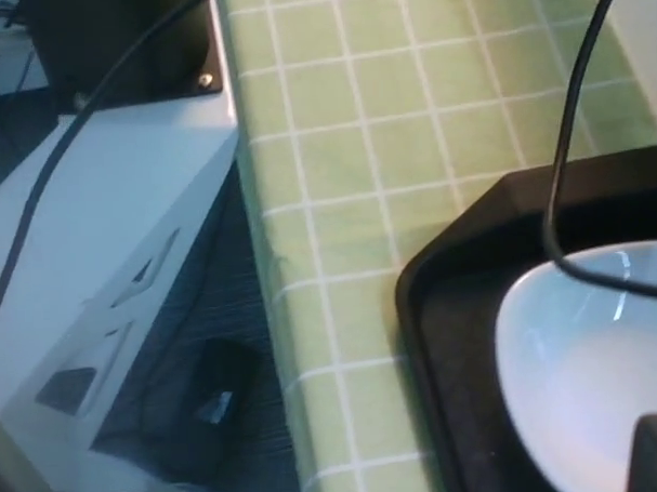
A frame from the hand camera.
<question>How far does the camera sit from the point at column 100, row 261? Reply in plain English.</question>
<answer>That's 0.531 meters.</answer>
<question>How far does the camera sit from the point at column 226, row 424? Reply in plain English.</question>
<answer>That's 1.096 meters.</answer>
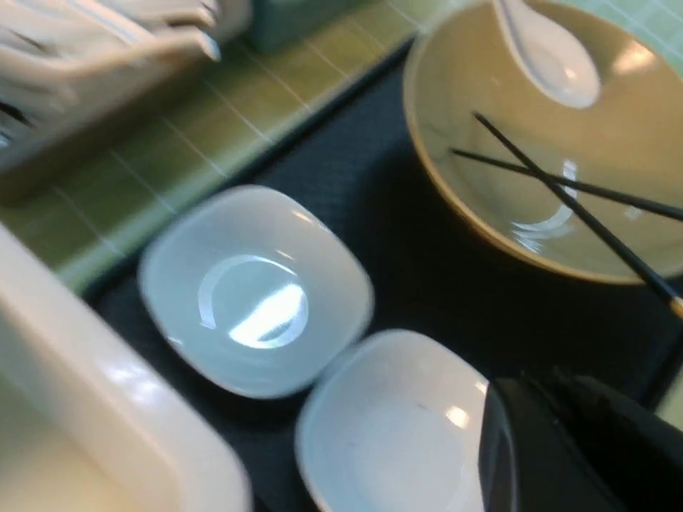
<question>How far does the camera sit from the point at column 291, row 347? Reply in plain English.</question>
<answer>That's 0.390 meters.</answer>
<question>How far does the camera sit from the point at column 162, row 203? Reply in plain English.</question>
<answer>That's 0.434 meters.</answer>
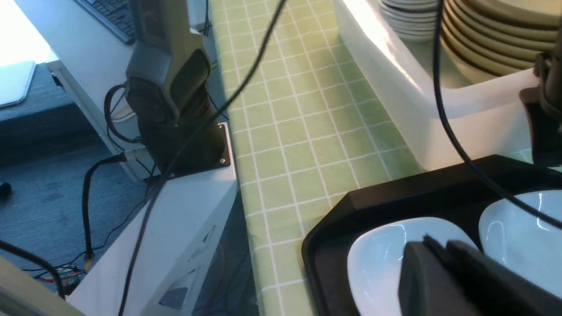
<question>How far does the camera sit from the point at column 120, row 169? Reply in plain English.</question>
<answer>That's 1.500 meters.</answer>
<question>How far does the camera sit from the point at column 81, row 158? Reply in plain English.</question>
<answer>That's 1.575 meters.</answer>
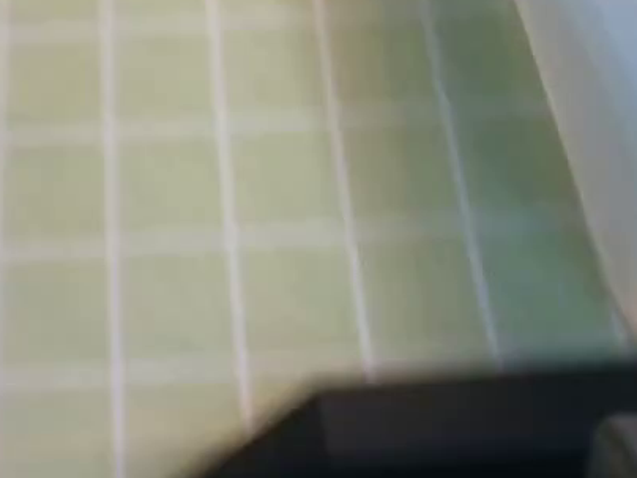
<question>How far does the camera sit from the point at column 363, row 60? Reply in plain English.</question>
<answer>That's 0.501 meters.</answer>
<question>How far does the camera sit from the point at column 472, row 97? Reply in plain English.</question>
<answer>That's 0.494 meters.</answer>
